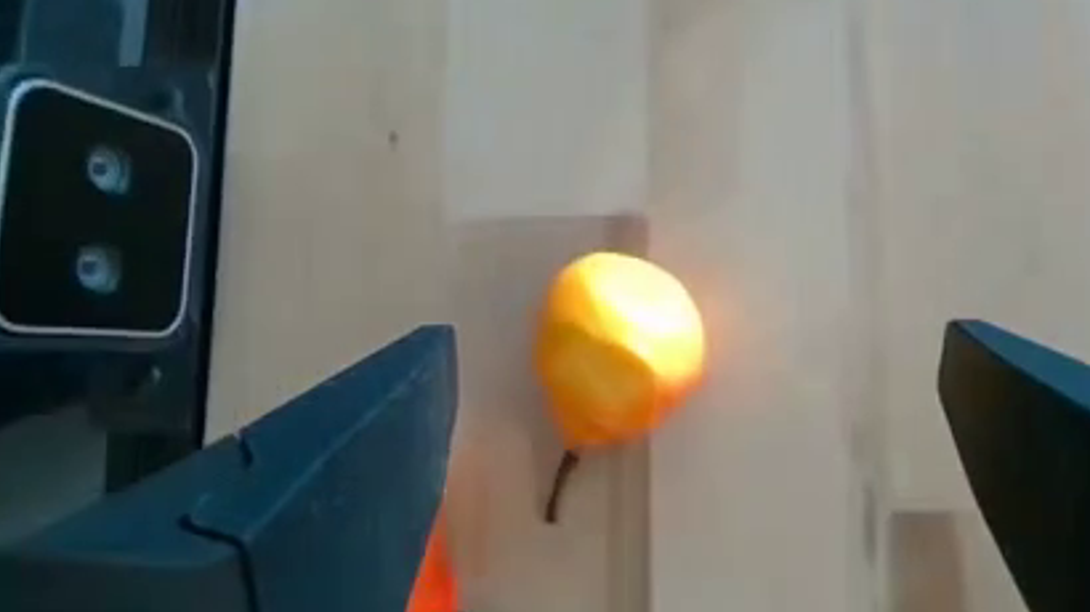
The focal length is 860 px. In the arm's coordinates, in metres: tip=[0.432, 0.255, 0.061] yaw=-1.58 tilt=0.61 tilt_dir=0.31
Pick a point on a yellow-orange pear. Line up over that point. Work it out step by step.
Yellow-orange pear: at (618, 347)
Going straight down, the gripper lands at: (752, 365)
Gap right in the image: about -0.020 m
Gap up in the image: about 0.002 m
Image right, in the arm's axes = (cos(yaw), sin(yaw)) = (cos(-1.58), sin(-1.58)) = (-0.009, -1.000)
Image up, in the arm's axes = (-sin(yaw), cos(yaw)) = (1.000, -0.009)
Move = gap right * image right + gap up * image up = -0.020 * (-0.009, -1.000) + 0.002 * (1.000, -0.009) = (0.002, 0.020) m
New position = tip + move = (0.432, 0.255) + (0.002, 0.020) = (0.434, 0.275) m
Length of the move = sqrt(0.002^2 + 0.020^2) = 0.02010 m
Already lined up (within 0.02 m)? 0.02010 >= 0.02, so no
